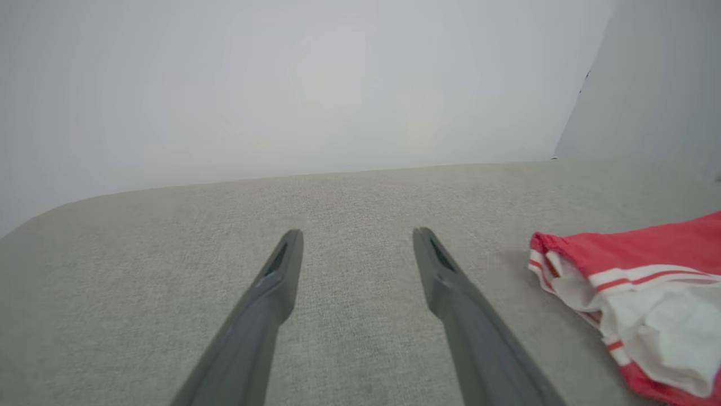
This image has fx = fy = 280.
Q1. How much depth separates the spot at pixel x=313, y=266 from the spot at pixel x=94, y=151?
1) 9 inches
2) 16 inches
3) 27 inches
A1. 1

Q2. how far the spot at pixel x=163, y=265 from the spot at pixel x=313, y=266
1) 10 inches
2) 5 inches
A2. 2

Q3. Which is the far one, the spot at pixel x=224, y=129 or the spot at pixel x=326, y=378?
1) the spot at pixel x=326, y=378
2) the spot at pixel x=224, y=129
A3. 2

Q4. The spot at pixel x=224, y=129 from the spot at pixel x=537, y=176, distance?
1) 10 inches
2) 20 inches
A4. 2

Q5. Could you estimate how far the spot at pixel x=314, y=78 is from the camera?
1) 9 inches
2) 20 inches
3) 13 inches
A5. 2

